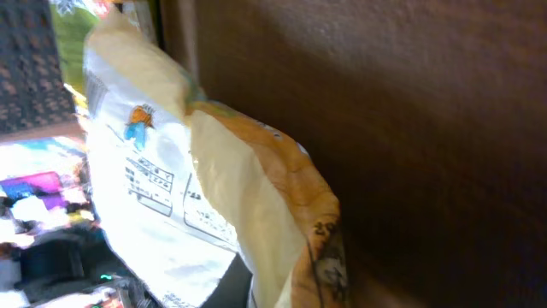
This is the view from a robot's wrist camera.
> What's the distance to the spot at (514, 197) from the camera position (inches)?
2.3 inches.
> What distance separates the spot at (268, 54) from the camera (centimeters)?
11.1 centimeters.
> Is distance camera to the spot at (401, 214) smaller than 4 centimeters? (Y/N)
N.
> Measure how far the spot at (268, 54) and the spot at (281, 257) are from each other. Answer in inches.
3.1 inches.
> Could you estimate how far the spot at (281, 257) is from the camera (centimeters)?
6.7 centimeters.
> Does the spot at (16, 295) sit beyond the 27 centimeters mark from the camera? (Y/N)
Y.
